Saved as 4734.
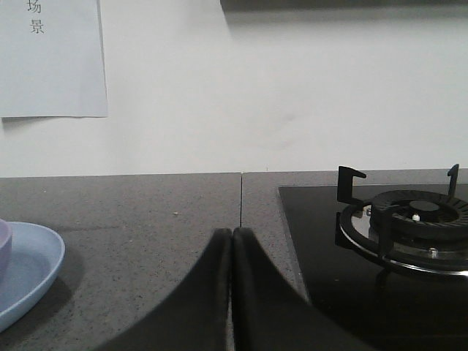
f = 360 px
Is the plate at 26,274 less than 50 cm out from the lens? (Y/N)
Y.
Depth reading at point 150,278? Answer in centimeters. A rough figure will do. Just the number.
35
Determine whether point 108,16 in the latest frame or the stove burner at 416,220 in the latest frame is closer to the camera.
stove burner at 416,220 in the latest frame
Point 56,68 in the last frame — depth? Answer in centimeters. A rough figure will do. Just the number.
64
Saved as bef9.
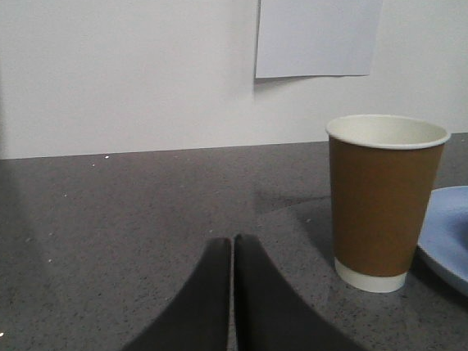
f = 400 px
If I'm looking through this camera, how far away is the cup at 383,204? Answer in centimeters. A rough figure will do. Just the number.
29
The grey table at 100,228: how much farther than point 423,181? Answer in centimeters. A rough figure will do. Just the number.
12
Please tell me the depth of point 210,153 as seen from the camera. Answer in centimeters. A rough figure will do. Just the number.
61
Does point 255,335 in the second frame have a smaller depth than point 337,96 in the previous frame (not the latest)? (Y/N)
Y.
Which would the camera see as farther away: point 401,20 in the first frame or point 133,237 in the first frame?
point 401,20 in the first frame
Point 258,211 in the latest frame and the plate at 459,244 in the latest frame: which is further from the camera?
point 258,211 in the latest frame
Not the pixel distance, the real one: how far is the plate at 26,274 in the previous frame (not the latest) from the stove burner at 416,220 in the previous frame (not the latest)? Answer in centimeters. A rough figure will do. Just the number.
39
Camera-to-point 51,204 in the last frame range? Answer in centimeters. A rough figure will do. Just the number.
46
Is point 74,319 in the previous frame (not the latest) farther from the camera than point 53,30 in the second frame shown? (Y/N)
N.
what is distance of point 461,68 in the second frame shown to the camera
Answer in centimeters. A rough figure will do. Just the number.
69
